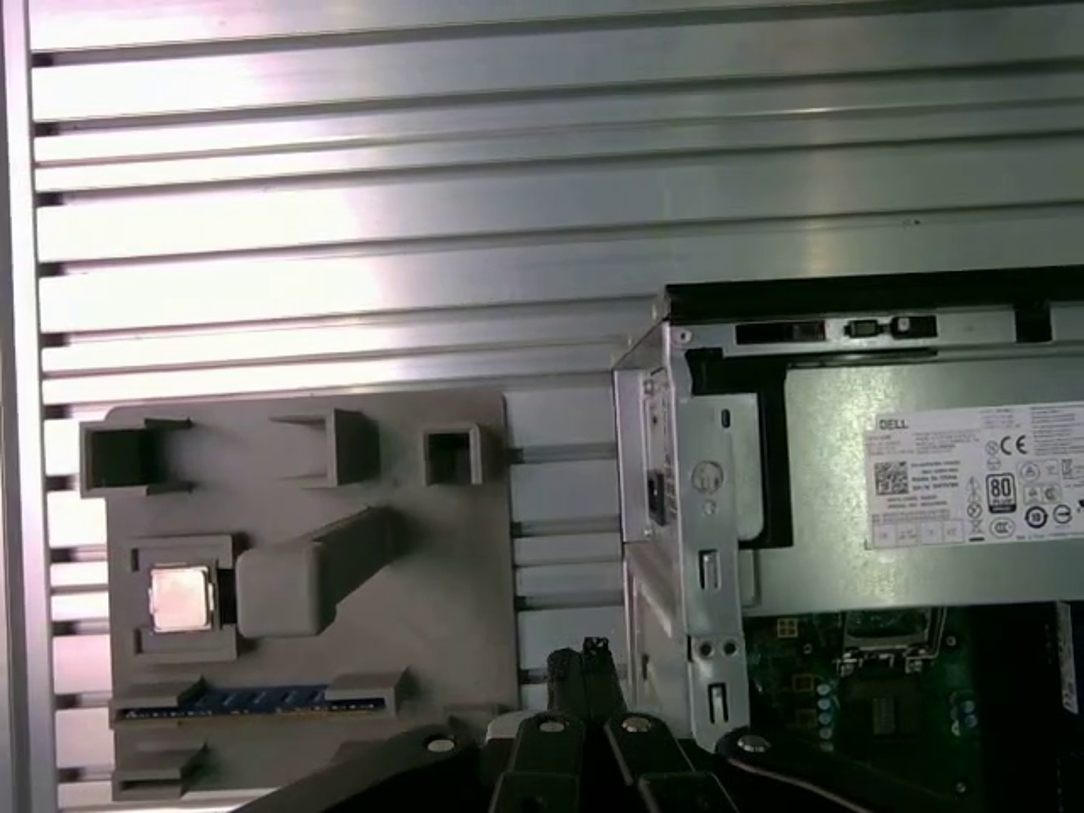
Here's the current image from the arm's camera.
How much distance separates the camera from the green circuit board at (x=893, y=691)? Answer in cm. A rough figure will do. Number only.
34

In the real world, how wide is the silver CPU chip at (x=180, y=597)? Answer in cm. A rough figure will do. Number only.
3

